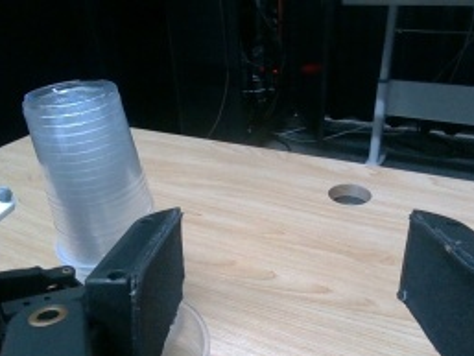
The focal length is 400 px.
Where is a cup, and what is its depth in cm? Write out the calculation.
Position in the image: (98, 194)
Edge pixels: (47, 187), (138, 166)
Apparent span = √((138 - 47)² + (187 - 166)²) = 93 px
Actual span ≈ 5.0 cm
Distance from the camera = focal length · actual span / apparent span = 400 · 5.0 / 93 = 21.5 cm
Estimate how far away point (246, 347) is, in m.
0.294
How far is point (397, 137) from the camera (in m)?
2.106
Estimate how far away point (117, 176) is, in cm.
22.0
